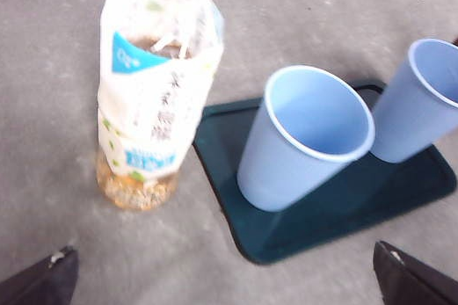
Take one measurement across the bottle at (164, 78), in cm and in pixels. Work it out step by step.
Physical size ≈ 6.2 cm
Opposite edges: (100, 76), (212, 80)
Size in the image = sqrt((212 - 100)^2 + (80 - 76)^2) = 112 px
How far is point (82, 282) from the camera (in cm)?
29.1
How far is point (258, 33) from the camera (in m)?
0.499
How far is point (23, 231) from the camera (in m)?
0.297
